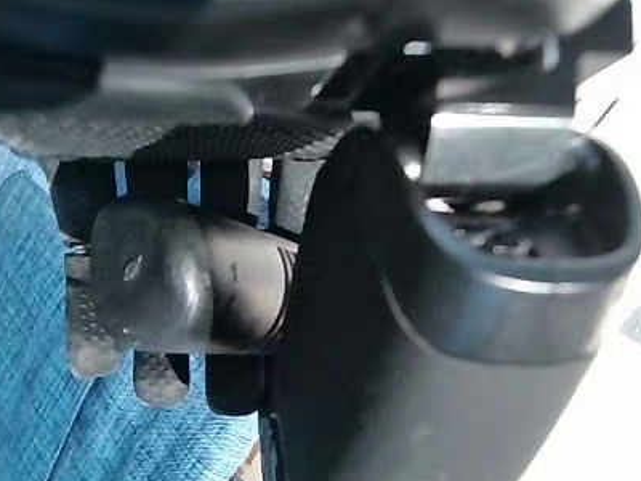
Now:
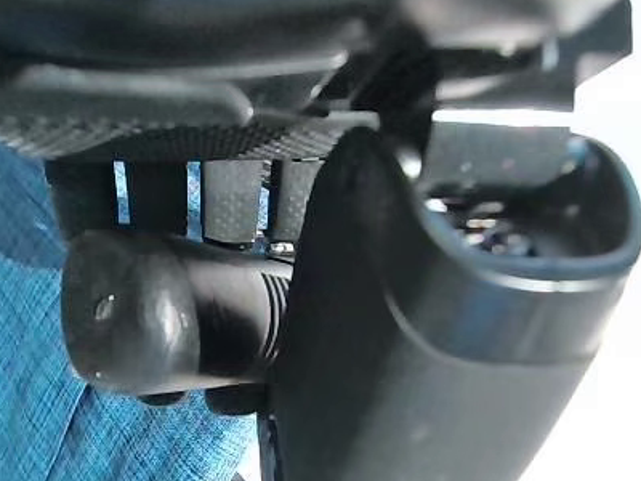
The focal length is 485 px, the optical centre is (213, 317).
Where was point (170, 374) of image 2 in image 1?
moved
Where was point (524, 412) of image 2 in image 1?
on the gripper
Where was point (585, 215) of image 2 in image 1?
on the gripper
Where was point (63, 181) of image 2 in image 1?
on the gripper
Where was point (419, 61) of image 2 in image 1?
on the gripper
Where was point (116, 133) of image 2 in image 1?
on the gripper
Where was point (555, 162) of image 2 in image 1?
on the gripper
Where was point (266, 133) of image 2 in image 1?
on the gripper
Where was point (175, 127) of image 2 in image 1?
on the gripper
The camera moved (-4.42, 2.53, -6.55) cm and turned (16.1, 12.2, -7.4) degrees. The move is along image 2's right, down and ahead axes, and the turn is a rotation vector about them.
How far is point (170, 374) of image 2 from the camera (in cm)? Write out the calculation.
Match in image 1: it moved, so can't triangulate
Depth ~ 8.6 cm
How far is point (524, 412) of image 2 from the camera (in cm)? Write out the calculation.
Match in image 1: it moves with the camera, so can't triangulate
Depth ~ 5.5 cm
